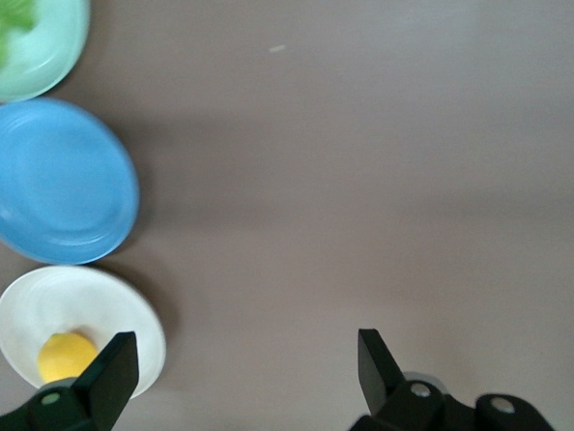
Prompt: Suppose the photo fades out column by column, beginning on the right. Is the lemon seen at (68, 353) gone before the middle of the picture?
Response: No.

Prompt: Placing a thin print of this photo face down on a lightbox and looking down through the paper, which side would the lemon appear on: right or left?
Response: Right.

